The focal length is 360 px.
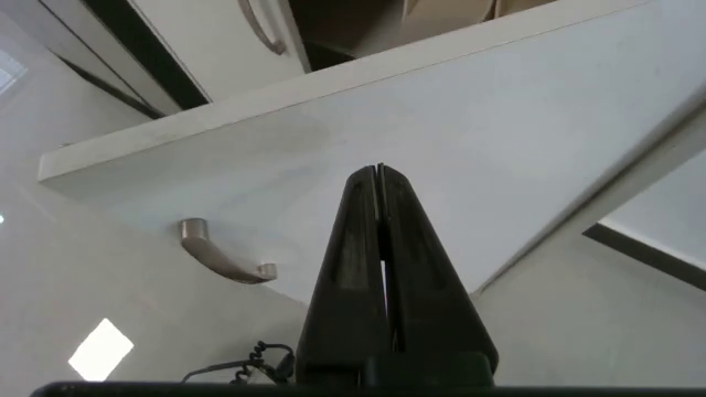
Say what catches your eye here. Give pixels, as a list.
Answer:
- door handle [226, 253]

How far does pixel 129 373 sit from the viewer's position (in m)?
0.914
